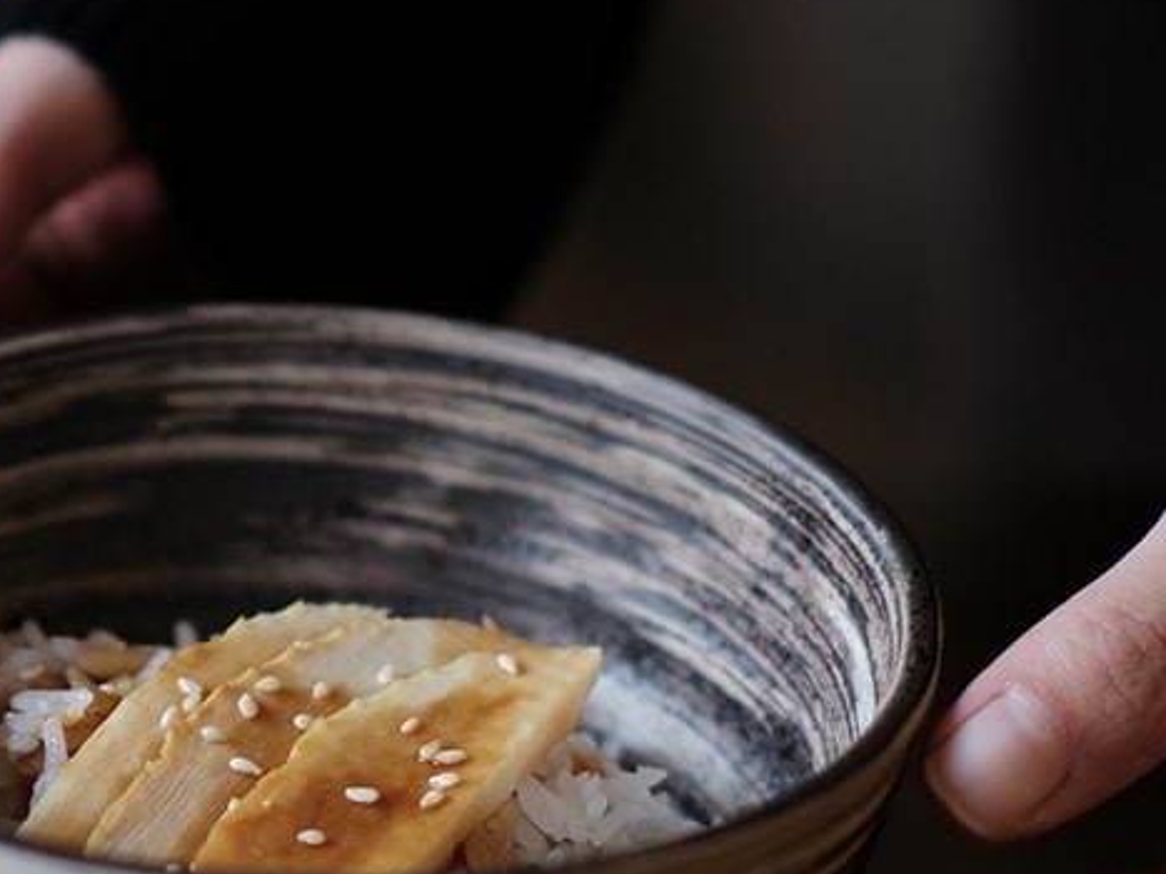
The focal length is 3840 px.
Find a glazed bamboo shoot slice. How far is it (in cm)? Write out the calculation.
Location: (260, 732)
Opposite edges: (86, 852), (465, 623)
Size in the image = √((465 − 86)² + (852 − 623)²) = 443 px
Real size ≈ 4.8 cm
Depth = focal length × real size ÷ size in the image = 3840 × 4.8 ÷ 443 = 41.6 cm
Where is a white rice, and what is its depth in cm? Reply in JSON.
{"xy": [108, 665], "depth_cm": 44.2}
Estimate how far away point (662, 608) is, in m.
0.45
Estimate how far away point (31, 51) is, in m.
0.53
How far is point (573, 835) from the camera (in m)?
0.41
